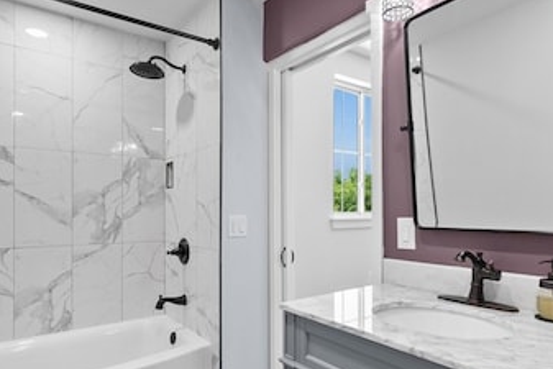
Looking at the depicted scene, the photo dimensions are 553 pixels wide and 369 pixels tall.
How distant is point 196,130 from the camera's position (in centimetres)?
256

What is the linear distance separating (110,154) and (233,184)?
106 centimetres

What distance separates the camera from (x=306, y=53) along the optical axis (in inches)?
85.1

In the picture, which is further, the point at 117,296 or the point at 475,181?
the point at 117,296

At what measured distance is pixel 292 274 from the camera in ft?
7.82

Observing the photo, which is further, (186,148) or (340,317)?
(186,148)

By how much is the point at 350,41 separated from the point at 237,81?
0.72 m

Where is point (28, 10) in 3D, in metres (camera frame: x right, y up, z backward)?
(-1.57, 1.09, -2.58)

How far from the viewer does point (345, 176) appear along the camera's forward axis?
3.32m

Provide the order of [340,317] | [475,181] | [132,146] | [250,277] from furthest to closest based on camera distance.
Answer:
[132,146] → [250,277] → [475,181] → [340,317]

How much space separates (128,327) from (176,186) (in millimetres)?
1060

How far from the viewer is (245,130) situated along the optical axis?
2.37 metres

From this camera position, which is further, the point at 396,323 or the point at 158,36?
the point at 158,36

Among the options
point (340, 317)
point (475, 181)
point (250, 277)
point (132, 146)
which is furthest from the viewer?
point (132, 146)

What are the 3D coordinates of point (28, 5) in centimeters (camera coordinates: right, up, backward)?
(-156, 111, -258)

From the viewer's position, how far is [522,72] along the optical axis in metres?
1.24

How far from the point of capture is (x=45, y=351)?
238cm

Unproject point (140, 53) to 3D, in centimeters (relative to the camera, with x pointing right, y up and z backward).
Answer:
(-100, 95, -297)

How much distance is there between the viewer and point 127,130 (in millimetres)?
2863

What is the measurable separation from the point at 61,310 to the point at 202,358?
1.05 m

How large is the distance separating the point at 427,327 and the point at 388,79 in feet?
3.36

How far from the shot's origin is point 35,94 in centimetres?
256

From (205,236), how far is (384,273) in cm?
118
